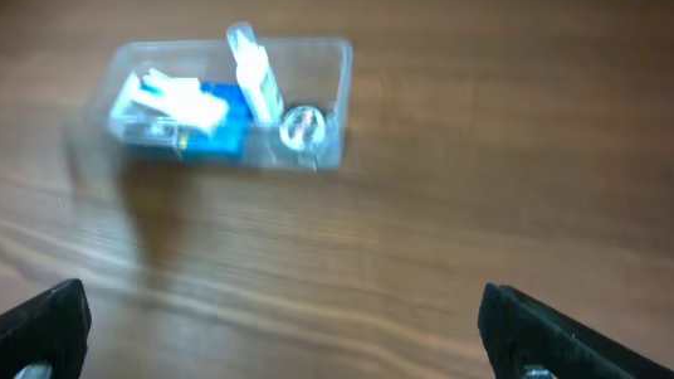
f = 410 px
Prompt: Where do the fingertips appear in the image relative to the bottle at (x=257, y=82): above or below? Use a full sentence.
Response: The fingertips appear below the bottle at (x=257, y=82) in the image.

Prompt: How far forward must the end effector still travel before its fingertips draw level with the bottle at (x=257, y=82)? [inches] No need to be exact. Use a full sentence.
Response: Moving straight along its axis, the tool tip reaches the level of the bottle at (x=257, y=82) after 16 inches.

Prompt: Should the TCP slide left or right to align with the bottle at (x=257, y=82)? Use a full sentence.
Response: Compared with the jaws, the bottle at (x=257, y=82) is off to the left.

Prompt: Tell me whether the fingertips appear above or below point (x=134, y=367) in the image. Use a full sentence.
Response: In the image, the fingertips are above point (x=134, y=367).

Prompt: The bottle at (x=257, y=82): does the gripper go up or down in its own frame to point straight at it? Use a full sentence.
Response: In the gripper's own frame, pointing straight at the bottle at (x=257, y=82) requires the gripper to move down.

